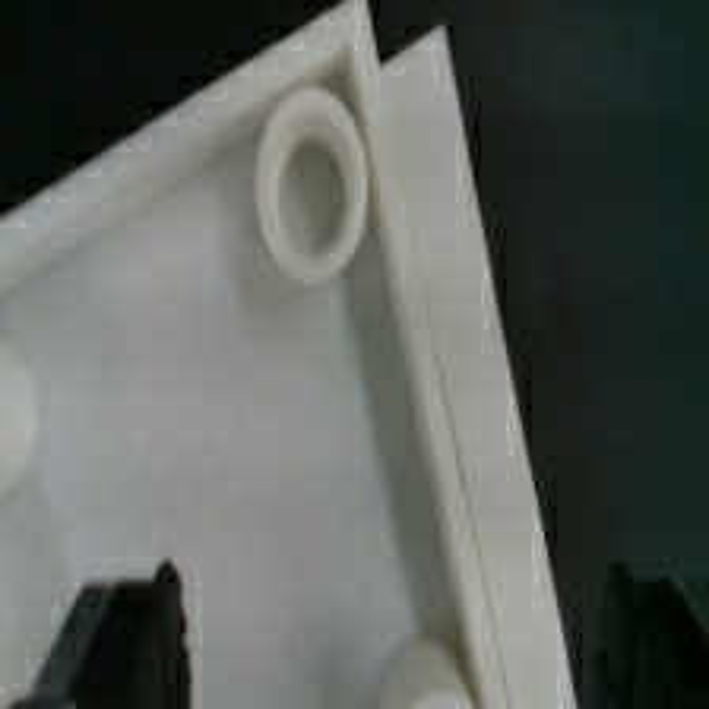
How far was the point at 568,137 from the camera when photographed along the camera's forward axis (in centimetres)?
17.3

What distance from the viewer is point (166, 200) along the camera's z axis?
0.163 meters

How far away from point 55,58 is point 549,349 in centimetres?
17.0

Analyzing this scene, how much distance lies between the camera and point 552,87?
171mm

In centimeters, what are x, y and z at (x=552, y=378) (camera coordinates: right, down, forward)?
(6.8, 0.6, 17.6)

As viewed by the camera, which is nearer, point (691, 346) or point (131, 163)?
point (131, 163)

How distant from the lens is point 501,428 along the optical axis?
174mm

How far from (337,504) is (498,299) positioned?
0.069 metres

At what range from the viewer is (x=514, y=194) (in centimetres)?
17.2

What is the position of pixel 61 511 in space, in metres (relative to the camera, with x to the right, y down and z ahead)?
(-0.097, 0.030, 0.163)

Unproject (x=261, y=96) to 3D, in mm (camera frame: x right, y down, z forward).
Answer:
(-31, -45, 159)

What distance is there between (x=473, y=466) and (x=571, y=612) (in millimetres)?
47

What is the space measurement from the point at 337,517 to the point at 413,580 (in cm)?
2.9

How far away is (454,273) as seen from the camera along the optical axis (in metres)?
0.171

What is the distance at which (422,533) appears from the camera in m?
0.173

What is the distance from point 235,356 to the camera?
0.166 metres

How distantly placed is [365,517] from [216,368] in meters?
0.057

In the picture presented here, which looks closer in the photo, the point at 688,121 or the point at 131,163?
the point at 131,163

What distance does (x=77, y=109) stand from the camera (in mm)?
158

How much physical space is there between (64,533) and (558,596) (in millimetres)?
168
